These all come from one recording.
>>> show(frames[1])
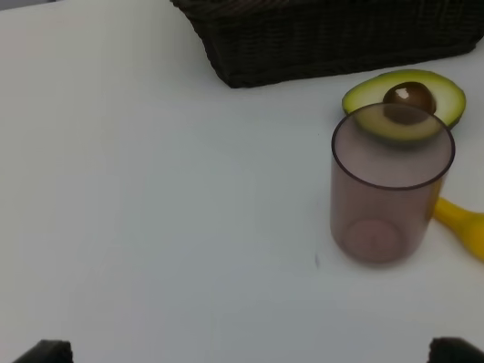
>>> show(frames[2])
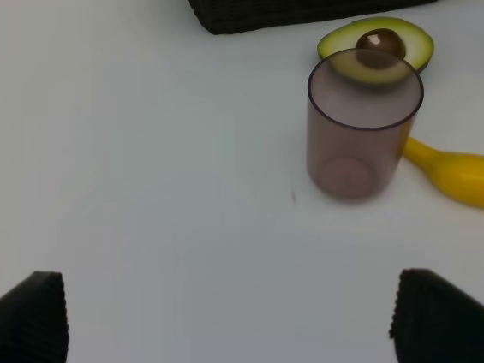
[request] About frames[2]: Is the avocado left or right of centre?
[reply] Right.
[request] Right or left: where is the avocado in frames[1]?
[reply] Right.
